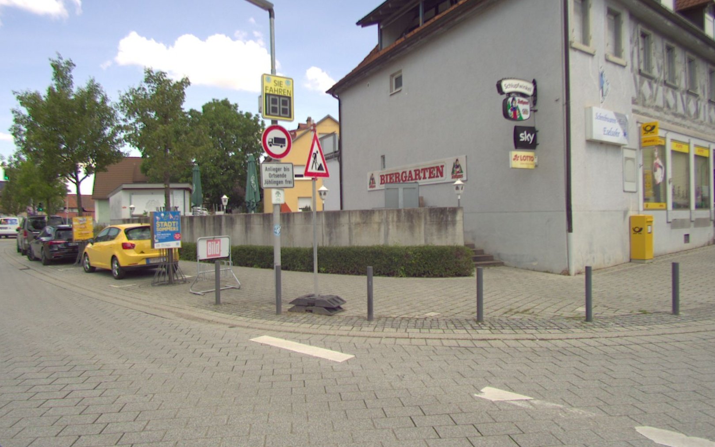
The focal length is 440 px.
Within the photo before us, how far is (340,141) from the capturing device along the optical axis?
20886mm

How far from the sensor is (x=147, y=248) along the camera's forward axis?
11273 millimetres

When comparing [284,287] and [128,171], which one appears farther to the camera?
[128,171]

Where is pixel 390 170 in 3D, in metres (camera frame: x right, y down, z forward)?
(1.27, -2.01, 17.25)

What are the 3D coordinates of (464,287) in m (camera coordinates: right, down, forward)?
(2.15, 1.26, 9.14)

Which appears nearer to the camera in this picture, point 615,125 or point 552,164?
point 552,164

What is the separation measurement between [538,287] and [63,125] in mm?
14041

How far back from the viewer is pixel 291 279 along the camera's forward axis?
10743 millimetres

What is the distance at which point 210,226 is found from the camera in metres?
16.4

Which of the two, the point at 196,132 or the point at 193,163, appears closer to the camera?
the point at 196,132

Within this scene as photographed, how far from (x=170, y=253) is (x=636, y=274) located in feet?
38.4

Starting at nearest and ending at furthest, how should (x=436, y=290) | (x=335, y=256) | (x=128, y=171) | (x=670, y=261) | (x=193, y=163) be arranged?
(x=436, y=290), (x=193, y=163), (x=335, y=256), (x=670, y=261), (x=128, y=171)

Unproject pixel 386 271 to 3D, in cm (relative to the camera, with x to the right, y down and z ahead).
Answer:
(70, 115, 1104)

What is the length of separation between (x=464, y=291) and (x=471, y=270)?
2119 mm

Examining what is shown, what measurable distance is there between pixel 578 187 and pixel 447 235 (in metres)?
3.31

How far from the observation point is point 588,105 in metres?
11.5

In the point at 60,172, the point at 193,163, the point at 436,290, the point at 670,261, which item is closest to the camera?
the point at 436,290

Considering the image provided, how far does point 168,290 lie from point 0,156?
2205 cm

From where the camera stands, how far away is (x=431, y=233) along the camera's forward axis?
11.6 meters

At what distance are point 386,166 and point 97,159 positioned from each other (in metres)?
10.4

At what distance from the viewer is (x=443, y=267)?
1075 cm

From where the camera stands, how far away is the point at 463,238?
11.6 metres

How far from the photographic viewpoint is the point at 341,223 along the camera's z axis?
12.3 meters
